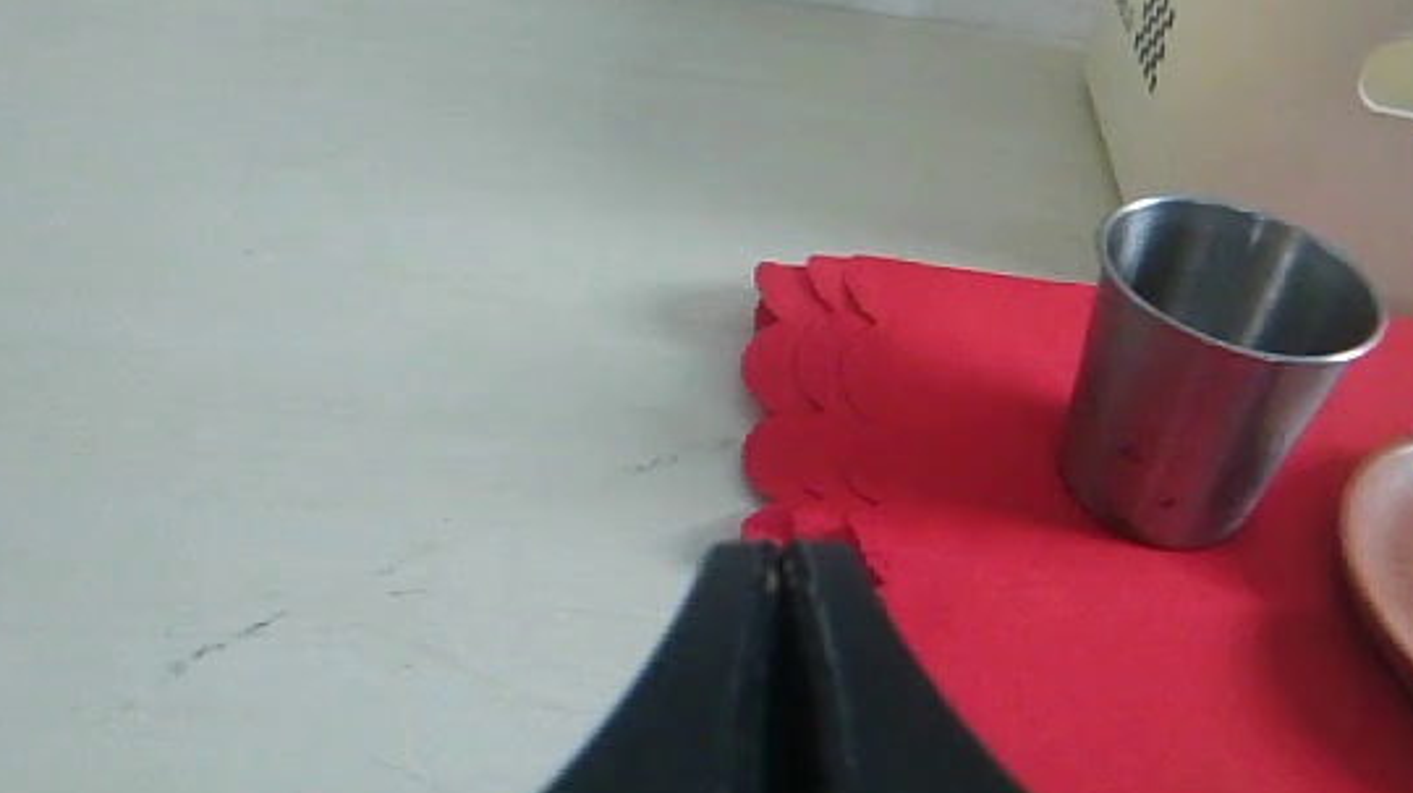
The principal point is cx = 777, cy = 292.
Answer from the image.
1. position of the cup wrt camera, x right, y up, z backward, units inches?
(5.0, -0.3, -14.2)
